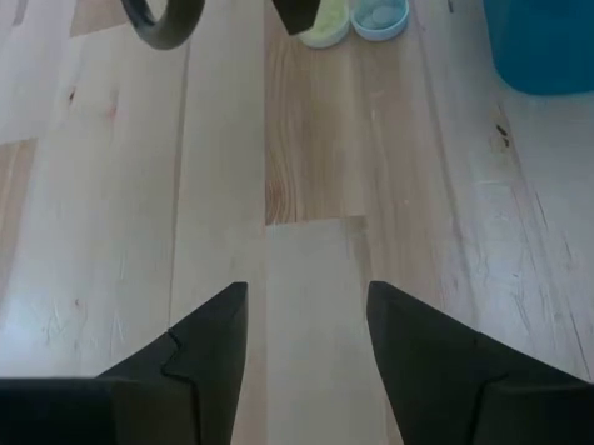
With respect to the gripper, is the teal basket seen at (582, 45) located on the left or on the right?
right

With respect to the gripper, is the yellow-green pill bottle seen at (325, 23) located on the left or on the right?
right

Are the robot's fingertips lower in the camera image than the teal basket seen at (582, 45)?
yes

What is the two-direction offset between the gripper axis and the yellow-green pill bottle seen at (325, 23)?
right 1.7 centimetres and up 8.1 centimetres

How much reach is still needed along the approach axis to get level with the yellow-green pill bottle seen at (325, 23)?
13.4 centimetres

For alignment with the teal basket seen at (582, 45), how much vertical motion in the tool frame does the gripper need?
up 6.6 centimetres

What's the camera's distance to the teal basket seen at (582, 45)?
13.9 centimetres

